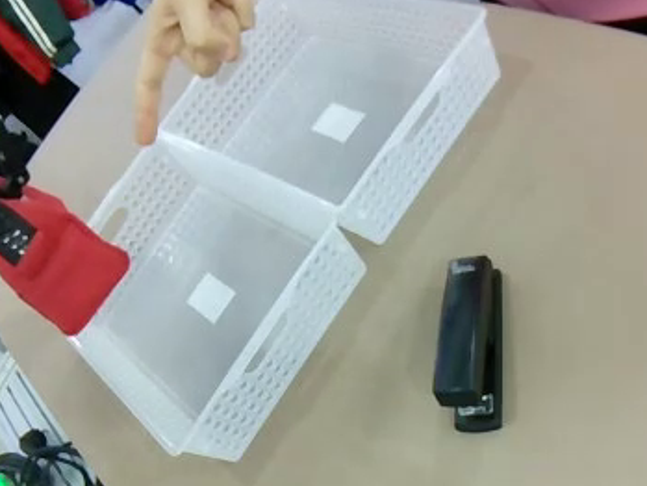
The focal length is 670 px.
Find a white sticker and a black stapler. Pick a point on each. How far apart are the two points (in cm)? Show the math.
White sticker: at (336, 121), depth ≈ 63.5 cm
Black stapler: at (469, 366), depth ≈ 41.2 cm
Offset in the image plane ≈ 24.4 cm
Depth offset = 63.5 - 41.2 = 22.3 cm
Straight-line distance = √(offset in the image plane² + depth offset²) = √(24.4² + 22.3²) = 33.1 cm
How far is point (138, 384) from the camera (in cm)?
57.1
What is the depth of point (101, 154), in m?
0.836
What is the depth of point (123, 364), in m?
0.599
